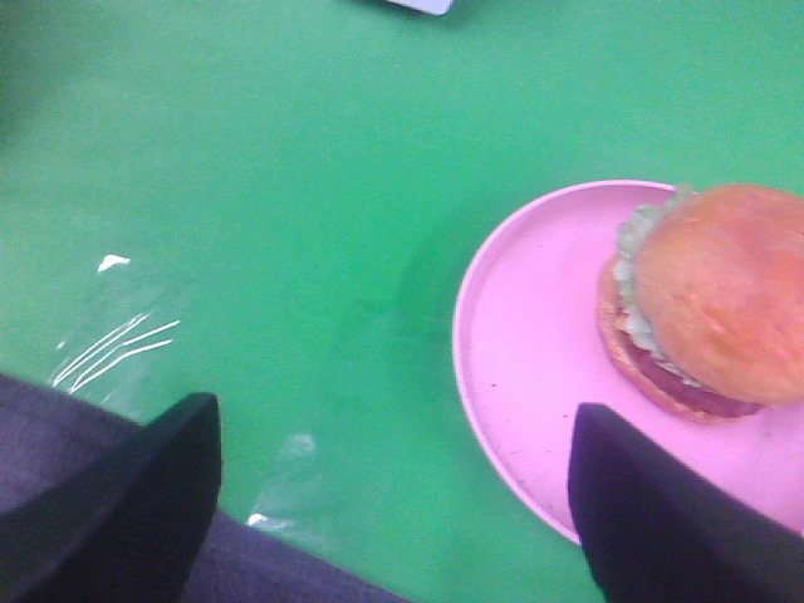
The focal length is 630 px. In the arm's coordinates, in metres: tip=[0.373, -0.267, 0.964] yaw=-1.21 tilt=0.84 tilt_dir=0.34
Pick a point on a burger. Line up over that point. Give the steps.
Burger: pixel (716, 295)
Spot straight below the gripper: (383, 539)
Gap right in the image ~ 0.131 m
Gap up in the image ~ 0.081 m
Image right, in the arm's axes = (cos(yaw), sin(yaw)) = (cos(-1.21), sin(-1.21)) = (0.353, -0.936)
Image up, in the arm's axes = (-sin(yaw), cos(yaw)) = (0.936, 0.353)
Move = gap right * image right + gap up * image up = 0.131 * (0.353, -0.936) + 0.081 * (0.936, 0.353) = (0.122, -0.094) m
Goal = tip + move = (0.373, -0.267) + (0.122, -0.094) = (0.495, -0.361) m
Length of the move = sqrt(0.122**2 + (-0.094)**2) = 0.154 m
Lined up before the move (within 0.02 m)? 0.154 >= 0.02, so no
